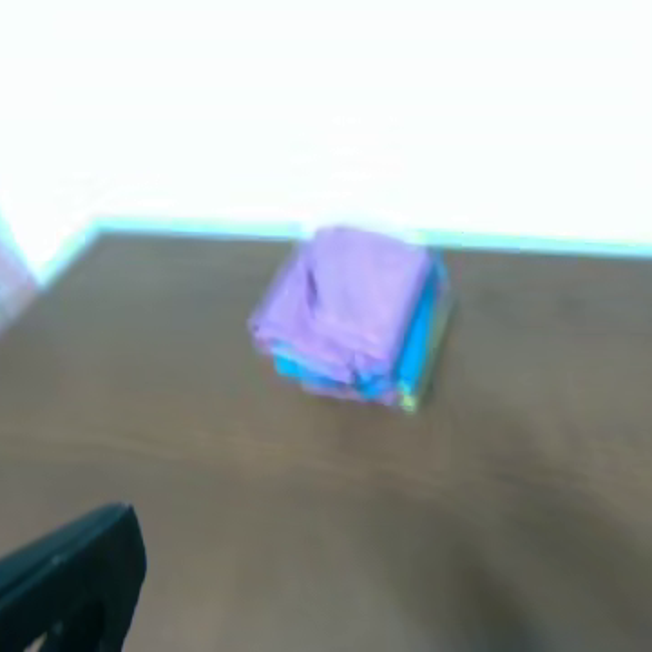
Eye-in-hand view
[request] Relative to where the hand is now, is the purple cloth at (334, 316) left or right?
[1] left [2] right
[reply] 1
